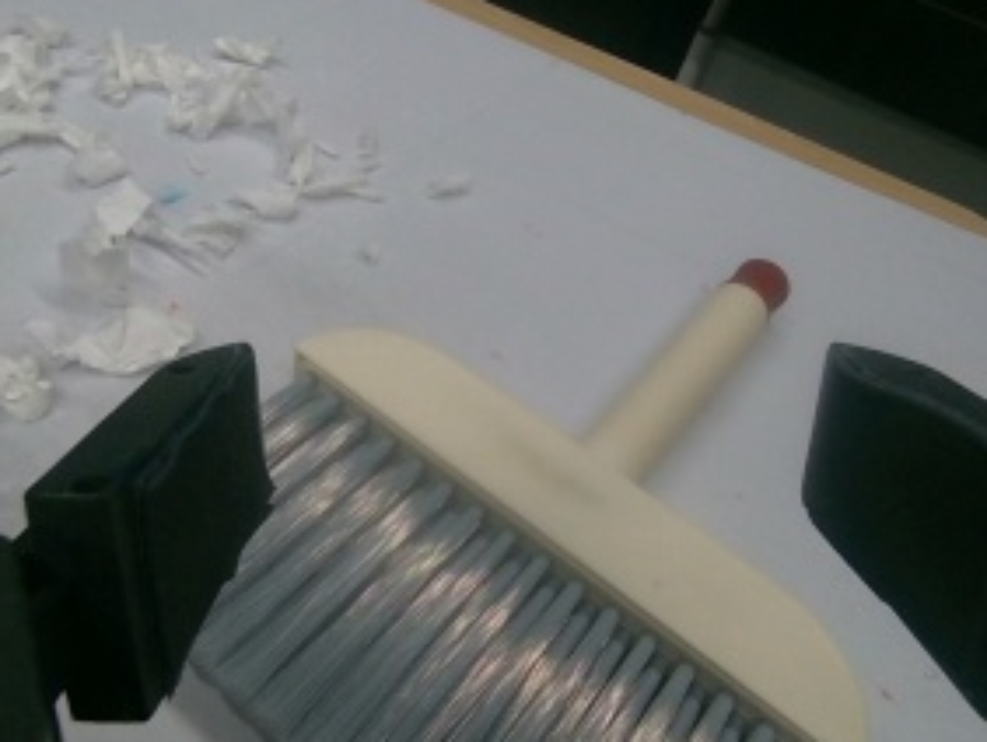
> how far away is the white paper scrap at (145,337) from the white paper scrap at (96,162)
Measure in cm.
about 9.7 centimetres
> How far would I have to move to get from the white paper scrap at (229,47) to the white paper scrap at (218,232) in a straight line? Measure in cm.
about 14.9 centimetres
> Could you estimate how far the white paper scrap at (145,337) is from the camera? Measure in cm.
about 22.1 centimetres
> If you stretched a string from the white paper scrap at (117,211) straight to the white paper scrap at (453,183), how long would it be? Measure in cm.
about 13.2 centimetres
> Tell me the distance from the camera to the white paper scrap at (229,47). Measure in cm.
about 36.4 centimetres
